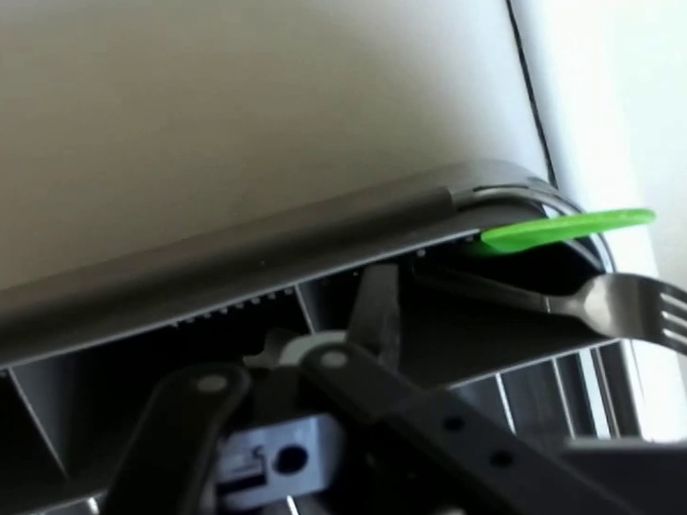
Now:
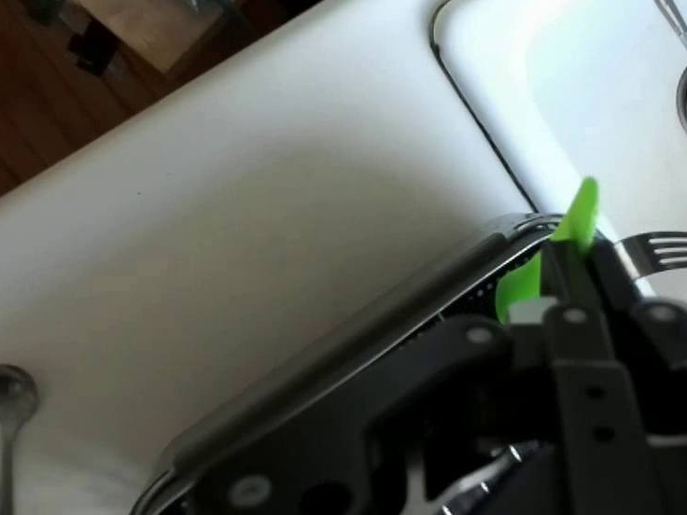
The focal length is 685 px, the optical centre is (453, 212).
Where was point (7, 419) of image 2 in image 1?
out of view
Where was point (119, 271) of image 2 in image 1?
out of view
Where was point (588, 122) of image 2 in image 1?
[681, 68]
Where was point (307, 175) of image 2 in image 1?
[249, 10]
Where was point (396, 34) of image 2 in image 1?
out of view
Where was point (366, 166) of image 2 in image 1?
[334, 24]
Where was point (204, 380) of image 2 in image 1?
[46, 233]
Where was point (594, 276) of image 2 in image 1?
on the gripper
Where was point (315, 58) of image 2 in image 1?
out of view
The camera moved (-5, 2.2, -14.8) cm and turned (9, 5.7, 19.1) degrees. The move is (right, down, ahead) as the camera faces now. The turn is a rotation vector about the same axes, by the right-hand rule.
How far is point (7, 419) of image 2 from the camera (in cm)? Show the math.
In image 1: out of view, so can't triangulate
Depth by eye ≈ 43.3 cm
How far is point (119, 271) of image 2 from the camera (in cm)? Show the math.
In image 1: out of view, so can't triangulate
Depth by eye ≈ 45.5 cm
